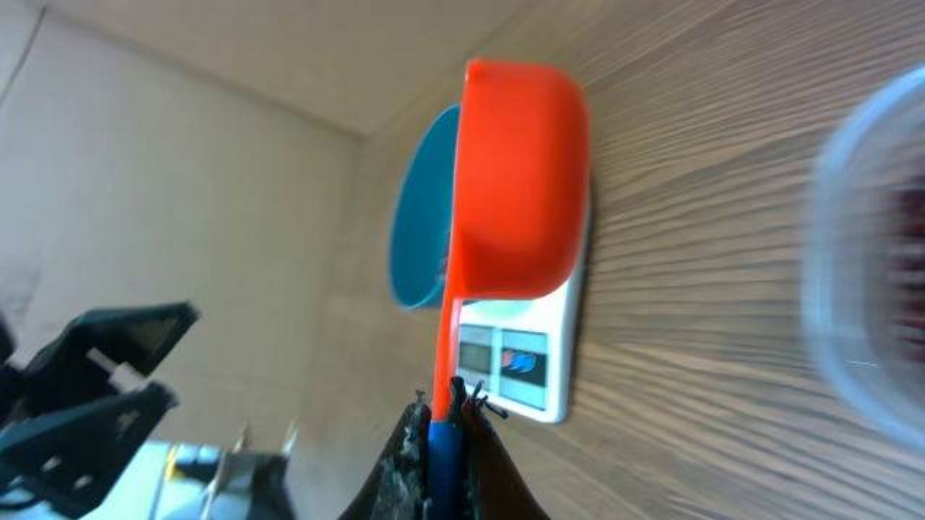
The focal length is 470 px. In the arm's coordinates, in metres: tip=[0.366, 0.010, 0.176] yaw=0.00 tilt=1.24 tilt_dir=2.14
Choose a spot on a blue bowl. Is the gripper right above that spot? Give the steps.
Blue bowl: pixel (419, 252)
Spot straight below the gripper: (863, 472)
Offset right in the image ≈ -0.265 m
Offset up in the image ≈ 0.203 m
Image right, in the arm's axes = (cos(yaw), sin(yaw)) = (cos(0.00), sin(0.00)) = (1.000, 0.000)
Image up, in the arm's axes = (-sin(yaw), cos(yaw)) = (0.000, 1.000)
Move = offset right * image right + offset up * image up = -0.265 * (1.000, 0.000) + 0.203 * (0.000, 1.000) = (-0.265, 0.203) m
Target = tip + move = (0.366, 0.010) + (-0.265, 0.203) = (0.101, 0.213) m
Length of the move = sqrt((-0.265)^2 + 0.203^2) = 0.334 m
Lined up (within 0.02 m)? 0.334 >= 0.02, so no
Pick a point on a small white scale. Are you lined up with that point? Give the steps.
Small white scale: pixel (515, 348)
Spot straight below the gripper: (863, 472)
Offset right in the image ≈ -0.196 m
Offset up in the image ≈ 0.099 m
Image right, in the arm's axes = (cos(yaw), sin(yaw)) = (cos(0.00), sin(0.00)) = (1.000, 0.000)
Image up, in the arm's axes = (-sin(yaw), cos(yaw)) = (0.000, 1.000)
Move = offset right * image right + offset up * image up = -0.196 * (1.000, 0.000) + 0.099 * (0.000, 1.000) = (-0.196, 0.099) m
Target = tip + move = (0.366, 0.010) + (-0.196, 0.099) = (0.170, 0.109) m
Length of the move = sqrt((-0.196)^2 + 0.099^2) = 0.220 m
Lined up (within 0.02 m)? 0.220 >= 0.02, so no
